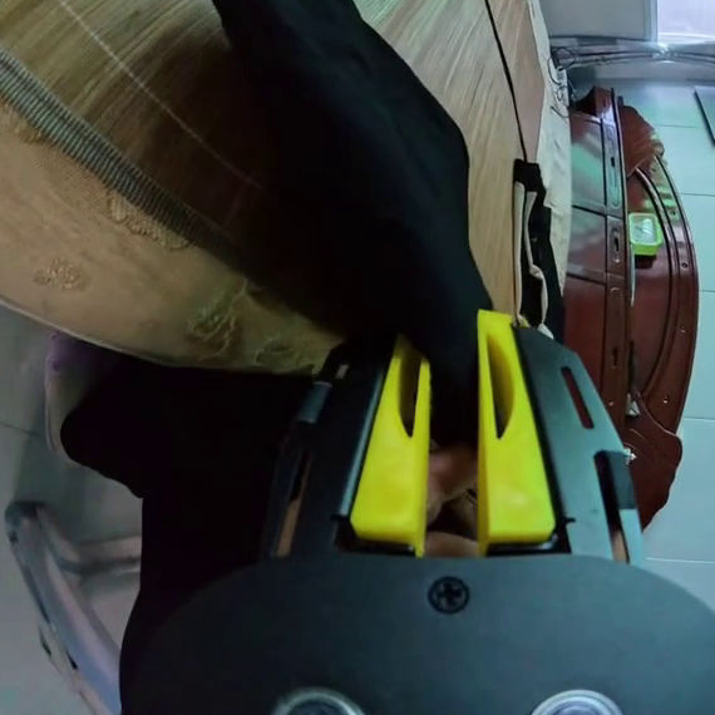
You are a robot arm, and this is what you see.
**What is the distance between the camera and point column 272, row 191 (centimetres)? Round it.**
18 cm

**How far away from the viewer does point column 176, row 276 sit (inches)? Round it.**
7 in

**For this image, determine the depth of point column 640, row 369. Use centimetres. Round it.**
95 cm

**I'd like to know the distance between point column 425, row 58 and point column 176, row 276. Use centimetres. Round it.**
34 cm

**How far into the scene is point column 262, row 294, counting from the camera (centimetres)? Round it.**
20 cm

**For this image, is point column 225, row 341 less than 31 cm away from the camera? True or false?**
true

